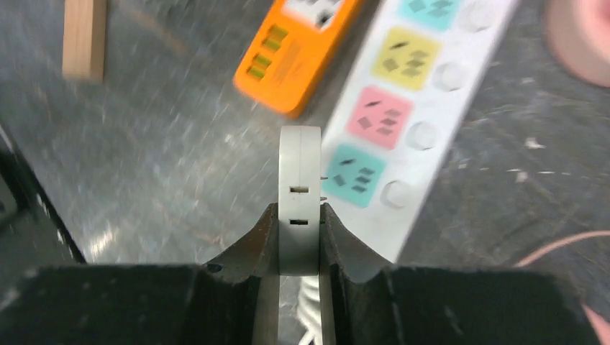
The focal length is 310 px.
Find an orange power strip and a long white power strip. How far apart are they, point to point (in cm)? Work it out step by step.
Orange power strip: at (306, 24), depth: about 20.8 cm
Long white power strip: at (433, 37), depth: about 20.0 cm
Offset in the image plane: about 8.3 cm
Depth offset = 20.8 - 20.0 = 0.8 cm
Straight-line distance = sqrt(offset in the image plane^2 + depth offset^2) = sqrt(8.3^2 + 0.8^2) = 8.3 cm
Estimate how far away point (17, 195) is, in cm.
25.9
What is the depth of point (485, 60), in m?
0.198
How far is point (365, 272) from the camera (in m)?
0.072
